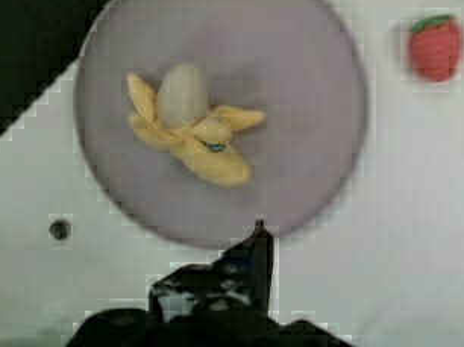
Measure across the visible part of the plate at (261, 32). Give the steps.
True size ≈ 24.8 cm
Edges: (76, 115), (366, 115)
Apparent size = 366 - 76 = 290 px
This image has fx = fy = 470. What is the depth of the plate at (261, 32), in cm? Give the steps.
Depth = focal length · true size / apparent size = 470 · 24.8 / 290 = 40.2 cm
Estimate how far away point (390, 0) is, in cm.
42.1
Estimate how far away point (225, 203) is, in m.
0.41
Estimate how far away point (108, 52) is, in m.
0.39
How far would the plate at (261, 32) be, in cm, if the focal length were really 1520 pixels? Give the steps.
Depth = focal length · true size / apparent size = 1520 · 24.8 / 290 = 130.0 cm
